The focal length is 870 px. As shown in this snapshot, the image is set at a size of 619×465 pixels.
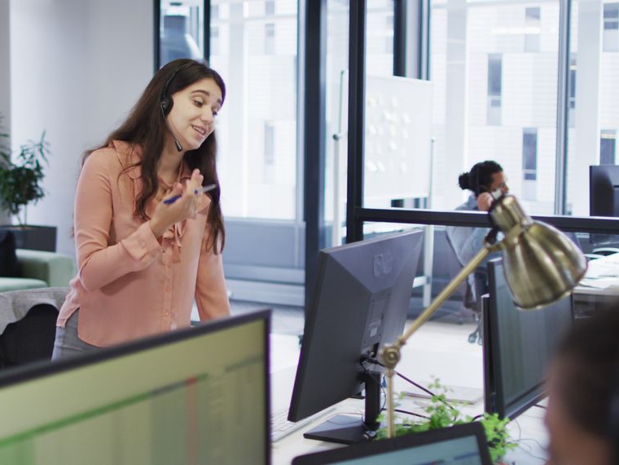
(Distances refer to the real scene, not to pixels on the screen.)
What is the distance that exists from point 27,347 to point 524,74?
4257 mm

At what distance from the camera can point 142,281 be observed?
2.04m

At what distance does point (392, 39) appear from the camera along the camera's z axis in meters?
5.97

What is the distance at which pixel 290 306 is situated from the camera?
7.04 meters

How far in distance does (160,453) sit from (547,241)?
25.7 inches

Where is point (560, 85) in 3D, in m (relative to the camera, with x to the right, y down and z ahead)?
(1.64, -0.96, 5.75)

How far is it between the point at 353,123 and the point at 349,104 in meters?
0.06

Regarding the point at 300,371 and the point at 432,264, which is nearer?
the point at 300,371

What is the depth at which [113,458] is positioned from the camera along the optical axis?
94cm

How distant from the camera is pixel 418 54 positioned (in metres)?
6.05

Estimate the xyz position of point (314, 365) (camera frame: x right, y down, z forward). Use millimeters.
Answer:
(10, 266, 1734)

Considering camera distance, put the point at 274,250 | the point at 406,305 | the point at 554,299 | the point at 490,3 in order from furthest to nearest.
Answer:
the point at 274,250 > the point at 490,3 > the point at 406,305 > the point at 554,299

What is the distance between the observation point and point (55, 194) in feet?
22.7

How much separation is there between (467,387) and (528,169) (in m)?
3.84

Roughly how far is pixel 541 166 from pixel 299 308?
2.22 m

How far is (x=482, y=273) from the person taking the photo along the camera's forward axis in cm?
474

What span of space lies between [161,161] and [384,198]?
3205 millimetres

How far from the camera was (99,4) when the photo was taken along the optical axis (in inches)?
265

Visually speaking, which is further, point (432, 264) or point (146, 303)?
point (432, 264)

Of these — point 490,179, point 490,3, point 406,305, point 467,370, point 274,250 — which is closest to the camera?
point 406,305

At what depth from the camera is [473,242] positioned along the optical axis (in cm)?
485

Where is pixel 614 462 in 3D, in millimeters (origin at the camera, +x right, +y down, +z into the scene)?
(187, 141, 542)

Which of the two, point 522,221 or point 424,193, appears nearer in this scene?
point 522,221
